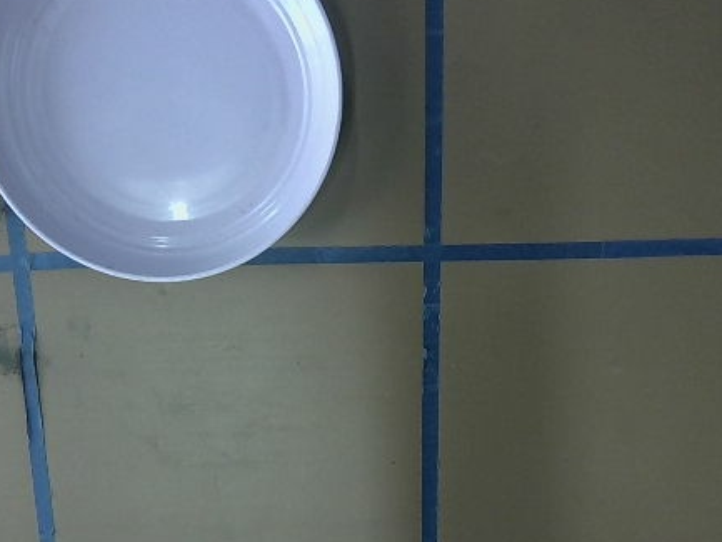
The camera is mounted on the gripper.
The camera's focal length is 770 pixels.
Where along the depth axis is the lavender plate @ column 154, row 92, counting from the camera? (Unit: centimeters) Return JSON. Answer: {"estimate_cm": 42.5}
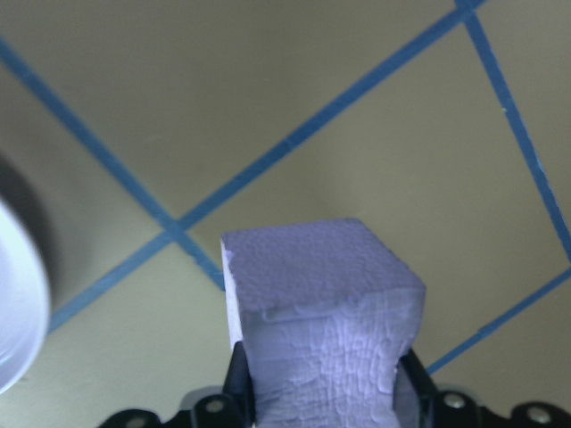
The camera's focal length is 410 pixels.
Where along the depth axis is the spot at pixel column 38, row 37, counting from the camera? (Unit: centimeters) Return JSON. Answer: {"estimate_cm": 22.4}
